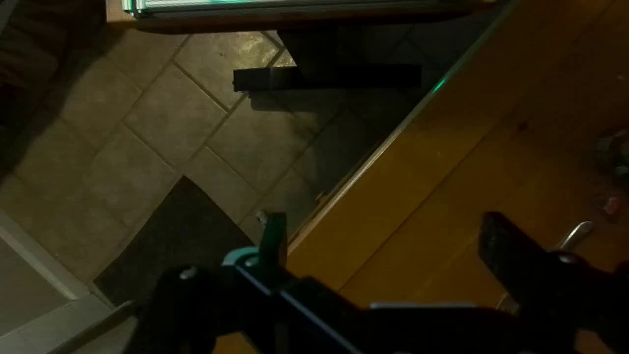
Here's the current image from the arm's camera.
### the camera and the surface at x=388, y=39 less than 3 m apart?
yep

### Give me the range from the camera to the surface at x=253, y=86. Give it in m.
1.179 m

### So how far away from us is the surface at x=478, y=216 in this picture, in m?
0.455 m

### Which is at less depth: the surface at x=288, y=85 or the surface at x=59, y=139?
the surface at x=288, y=85

### How far is the surface at x=278, y=208 from where the picture was taken, in m?
1.289 m

